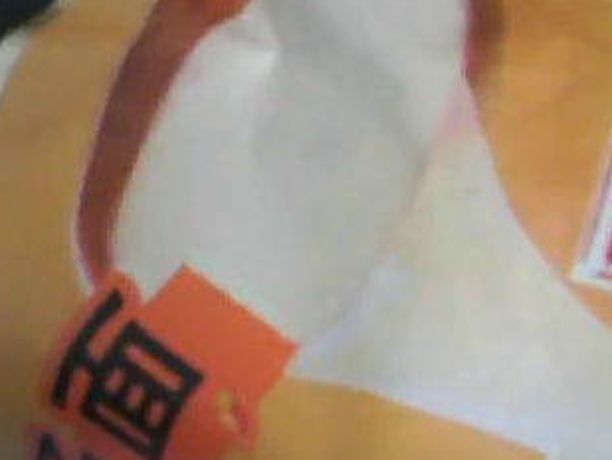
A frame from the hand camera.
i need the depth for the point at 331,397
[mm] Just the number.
80
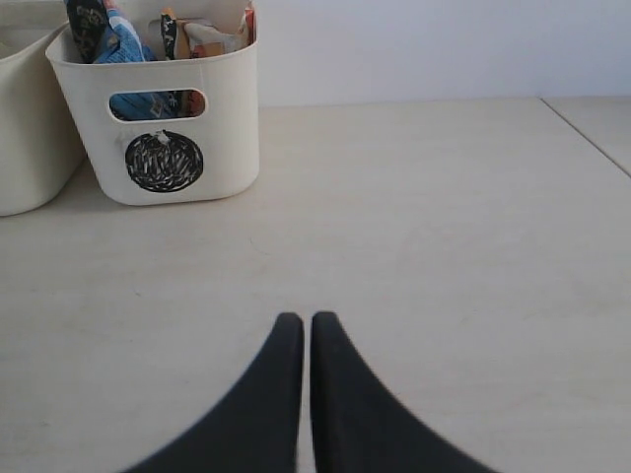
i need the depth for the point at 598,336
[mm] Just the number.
336
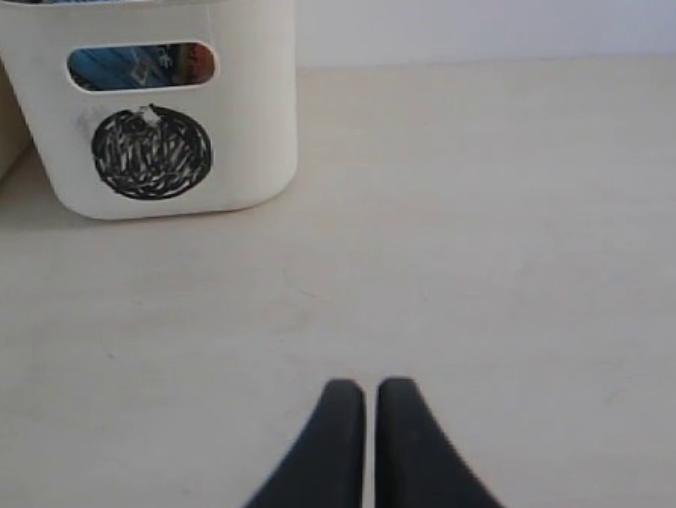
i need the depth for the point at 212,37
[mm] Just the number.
400
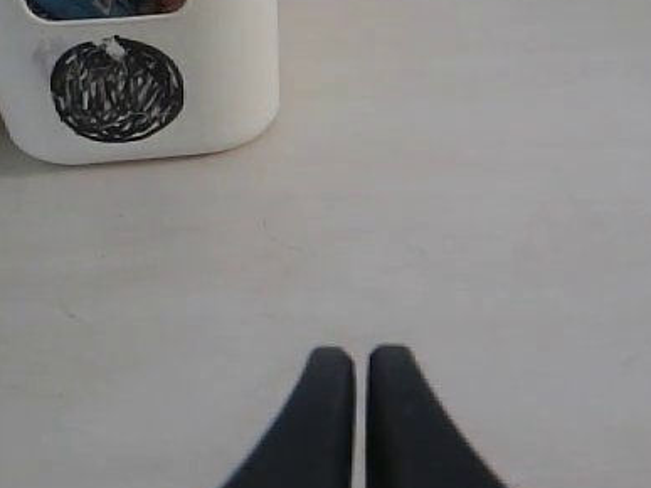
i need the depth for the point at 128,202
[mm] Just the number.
450
